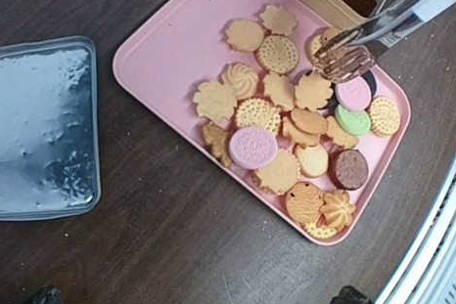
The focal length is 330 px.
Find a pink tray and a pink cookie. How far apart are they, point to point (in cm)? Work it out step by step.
Pink tray: pixel (178, 51), depth ≈ 34.3 cm
Pink cookie: pixel (251, 144), depth ≈ 30.2 cm
Offset across the image ≈ 12.1 cm
Depth offset = 34.3 − 30.2 = 4.1 cm
Distance = √(offset across the image² + depth offset²) = √(12.1² + 4.1²) = 12.8 cm
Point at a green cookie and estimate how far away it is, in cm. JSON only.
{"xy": [354, 121], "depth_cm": 32.6}
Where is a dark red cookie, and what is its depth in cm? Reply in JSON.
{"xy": [347, 163], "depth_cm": 31.6}
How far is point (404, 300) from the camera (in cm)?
30.7
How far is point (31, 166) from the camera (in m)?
0.303
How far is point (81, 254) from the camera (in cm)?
29.2
